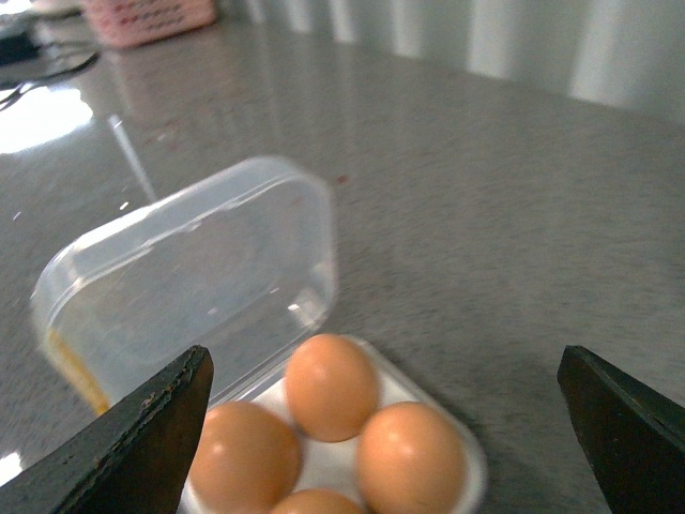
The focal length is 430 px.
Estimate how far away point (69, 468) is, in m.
0.064
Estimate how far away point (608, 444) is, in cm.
8.0
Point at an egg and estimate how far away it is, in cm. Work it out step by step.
Position in the image: (330, 383)
Edges: (294, 418), (368, 358)
Span in pixels = sqrt((368 - 294)**2 + (418 - 358)**2) = 95 px
Actual span ~ 4.1 cm
Distance = focal length * actual span / span in pixels = 430 * 4.1 / 95 = 18.6 cm
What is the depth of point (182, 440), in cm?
7.9
